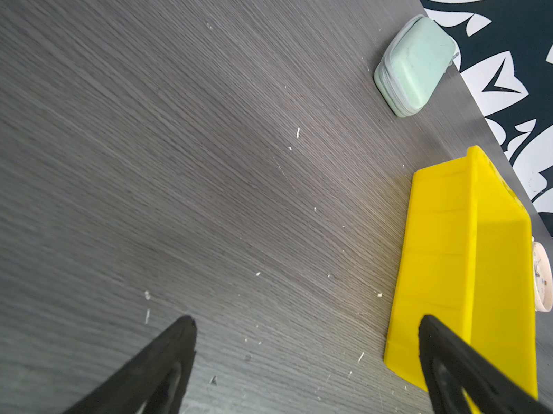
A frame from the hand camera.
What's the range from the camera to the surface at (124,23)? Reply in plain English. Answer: The surface at (124,23) appears at a camera distance of 15.5 centimeters.
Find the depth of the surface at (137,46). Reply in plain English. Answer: The z-distance from the camera to the surface at (137,46) is 15.7 centimeters.
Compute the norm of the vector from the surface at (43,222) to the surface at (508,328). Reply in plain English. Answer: As the crow flies, the surface at (43,222) to the surface at (508,328) is 43.4 centimeters.
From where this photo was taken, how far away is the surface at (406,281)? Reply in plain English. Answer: The photo places the surface at (406,281) at a depth of 23.5 centimeters.
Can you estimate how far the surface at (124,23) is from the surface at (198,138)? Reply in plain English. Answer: From the surface at (198,138) to the surface at (124,23) it is 7.7 centimeters.
